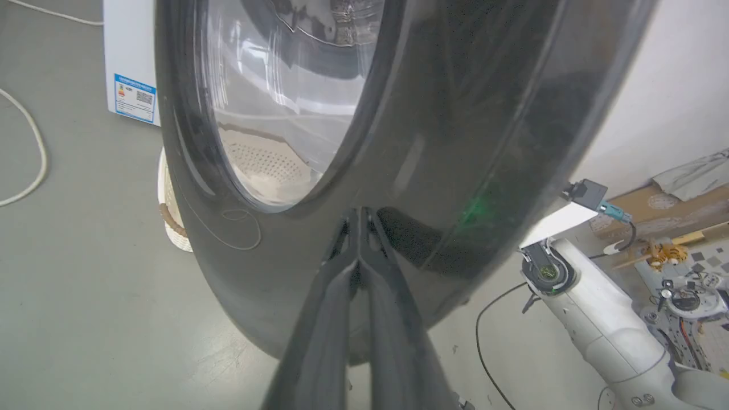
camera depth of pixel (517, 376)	34.8 inches.
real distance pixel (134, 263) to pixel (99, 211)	4.4 inches.
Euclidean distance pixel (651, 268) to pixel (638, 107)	55.0 inches.
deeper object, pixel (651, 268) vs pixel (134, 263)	Pixel (651, 268).
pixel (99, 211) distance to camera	19.0 inches.
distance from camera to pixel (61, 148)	18.9 inches.
